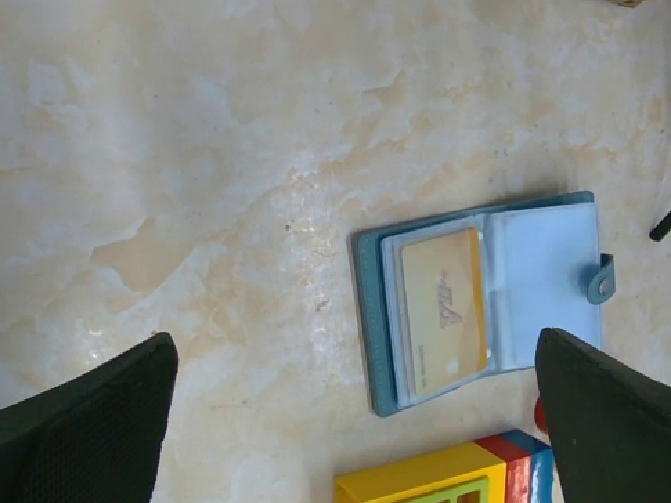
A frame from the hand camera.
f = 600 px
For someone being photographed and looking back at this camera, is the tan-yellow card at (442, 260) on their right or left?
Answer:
left
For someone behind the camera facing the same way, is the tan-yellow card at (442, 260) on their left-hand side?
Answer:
no
